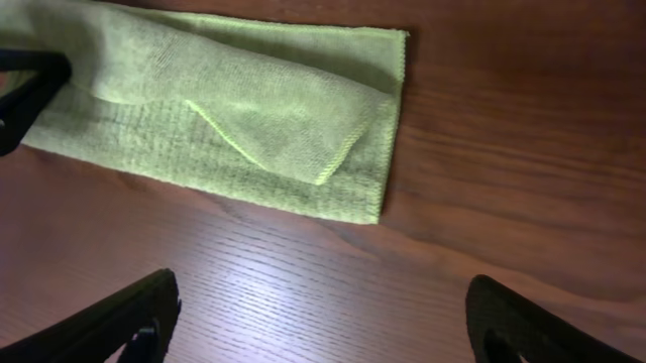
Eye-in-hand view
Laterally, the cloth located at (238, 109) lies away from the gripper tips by 5.6 cm to the left.
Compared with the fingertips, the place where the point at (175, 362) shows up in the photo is lower.
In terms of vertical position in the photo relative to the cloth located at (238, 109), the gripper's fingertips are further down.
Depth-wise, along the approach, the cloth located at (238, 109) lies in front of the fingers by 15.0 cm.
